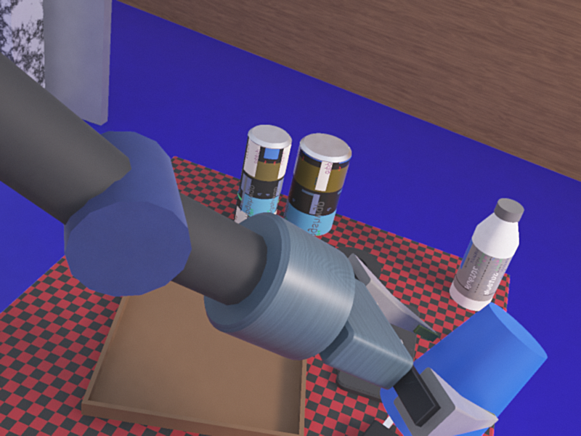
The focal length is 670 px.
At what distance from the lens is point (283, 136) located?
80.0 cm

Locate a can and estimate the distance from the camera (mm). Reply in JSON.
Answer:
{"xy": [317, 182], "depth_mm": 822}

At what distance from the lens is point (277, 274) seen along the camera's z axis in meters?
0.317

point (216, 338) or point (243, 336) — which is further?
point (216, 338)

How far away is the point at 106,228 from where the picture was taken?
26.9 centimetres

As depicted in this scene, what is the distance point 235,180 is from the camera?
0.951 m

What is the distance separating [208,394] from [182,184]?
1.189 ft

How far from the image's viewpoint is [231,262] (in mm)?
314

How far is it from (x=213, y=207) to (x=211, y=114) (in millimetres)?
1935

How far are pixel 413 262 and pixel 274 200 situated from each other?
0.661 feet

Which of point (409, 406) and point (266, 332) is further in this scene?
point (409, 406)

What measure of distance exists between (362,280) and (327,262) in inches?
4.13

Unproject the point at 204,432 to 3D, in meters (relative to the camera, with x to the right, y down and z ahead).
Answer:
(-0.077, 0.192, 0.598)

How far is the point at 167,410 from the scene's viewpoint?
0.609m

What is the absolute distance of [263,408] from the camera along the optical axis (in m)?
0.632

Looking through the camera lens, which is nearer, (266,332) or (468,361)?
(266,332)

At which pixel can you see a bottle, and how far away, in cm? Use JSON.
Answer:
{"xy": [487, 256], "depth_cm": 77.0}

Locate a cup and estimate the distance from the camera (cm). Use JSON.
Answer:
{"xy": [479, 362], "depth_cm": 43.1}

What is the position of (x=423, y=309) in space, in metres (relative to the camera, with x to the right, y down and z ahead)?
(0.159, 0.109, 0.799)

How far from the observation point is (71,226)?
267mm
